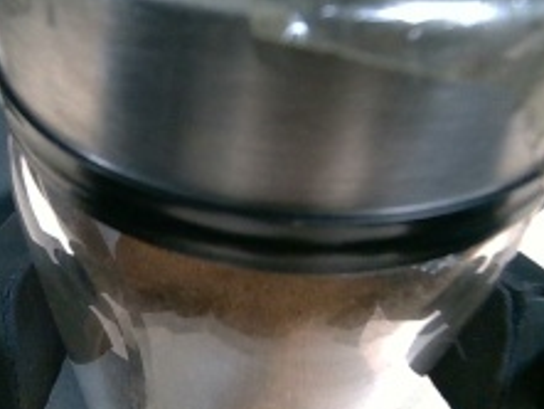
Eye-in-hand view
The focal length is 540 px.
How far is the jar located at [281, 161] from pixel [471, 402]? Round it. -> 6 cm
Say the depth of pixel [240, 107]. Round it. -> 5 cm
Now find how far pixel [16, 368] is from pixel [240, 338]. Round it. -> 3 cm
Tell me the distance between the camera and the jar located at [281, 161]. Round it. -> 5 cm
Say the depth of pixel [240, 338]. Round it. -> 6 cm
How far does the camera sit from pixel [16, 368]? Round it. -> 7 cm
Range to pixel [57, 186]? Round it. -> 6 cm
